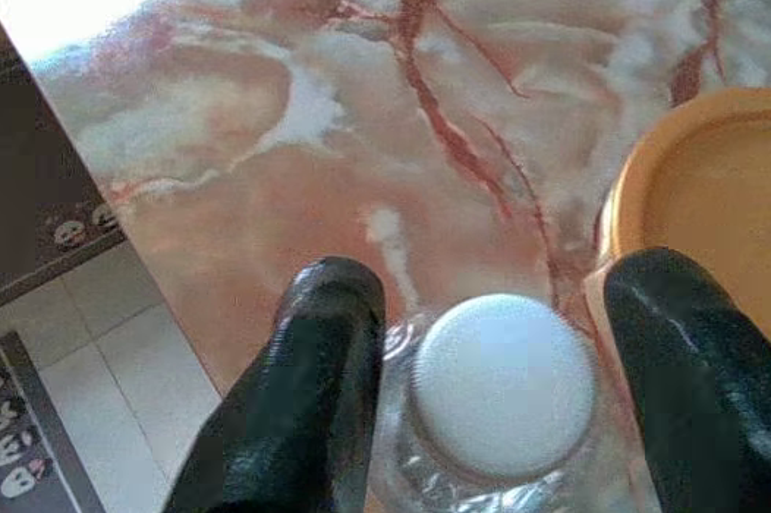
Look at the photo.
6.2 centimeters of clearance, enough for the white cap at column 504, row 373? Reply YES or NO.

YES

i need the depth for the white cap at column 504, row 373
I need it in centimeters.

approximately 9 centimeters

